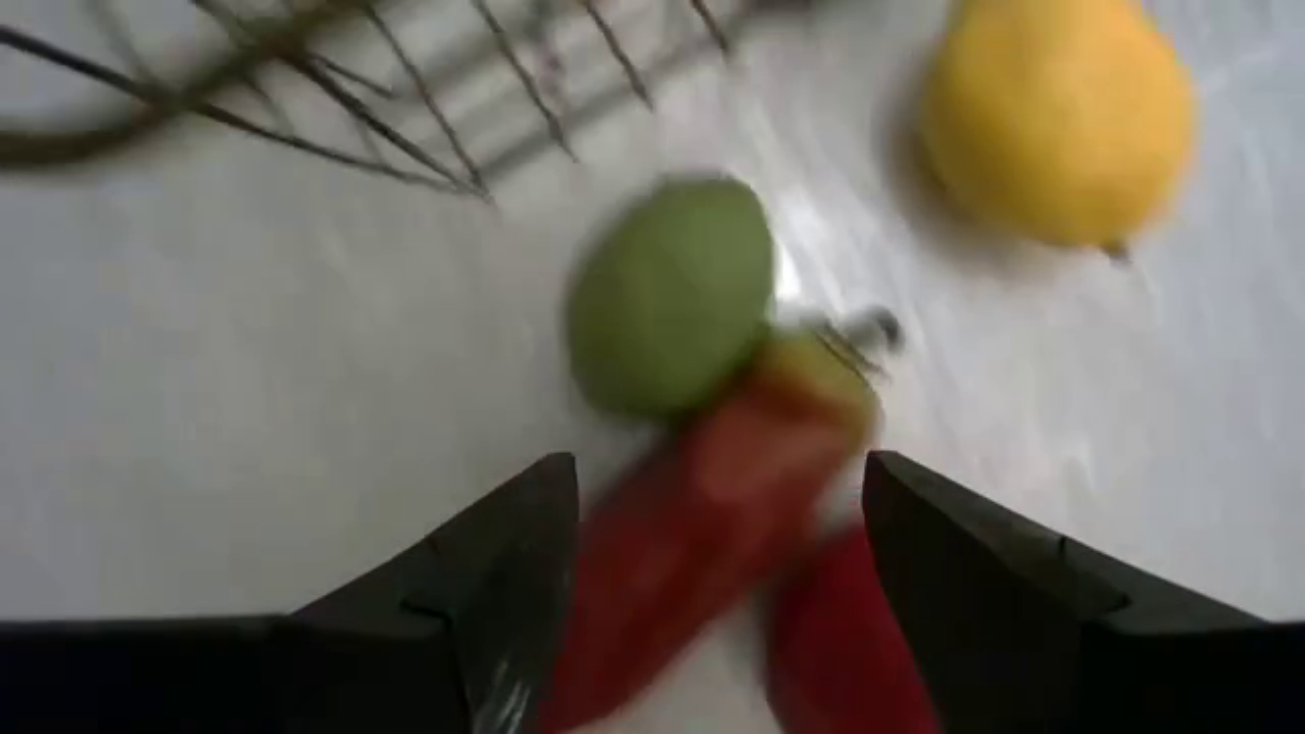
Jaw opening for the round green lime seen at (669,300)? Tell me briefly.
=> The round green lime seen at (669,300): about 6.1 centimetres.
I'd like to know the distance between the round green lime seen at (669,300) and the yellow lemon seen at (1057,113). Tell me briefly.
=> Close to 9.2 centimetres.
Give me the range from the camera to the long red pepper seen at (702,518). Tell me briefly.
=> 14.6 centimetres from the camera.
Depth to the yellow lemon seen at (1057,113), please. Tell me briefly.
=> Approximately 13.9 centimetres.
